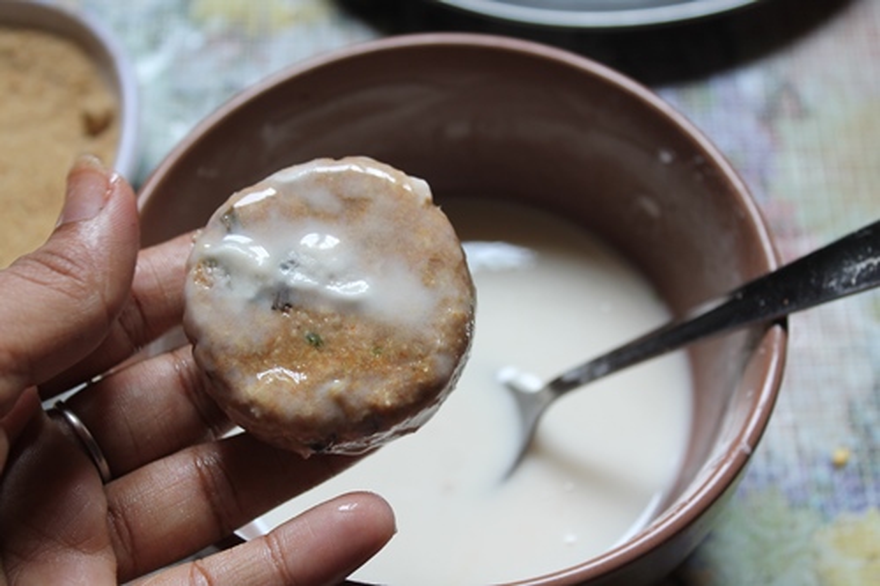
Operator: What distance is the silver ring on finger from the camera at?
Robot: Looks like 326 millimetres.
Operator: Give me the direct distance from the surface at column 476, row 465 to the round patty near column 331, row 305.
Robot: roughly 69 millimetres
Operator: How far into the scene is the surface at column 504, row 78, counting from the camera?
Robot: About 372 millimetres.
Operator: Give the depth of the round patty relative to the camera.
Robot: It's about 303 millimetres away.
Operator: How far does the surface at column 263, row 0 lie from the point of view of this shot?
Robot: 446 millimetres, roughly.
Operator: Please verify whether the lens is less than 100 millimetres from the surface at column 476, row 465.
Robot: no
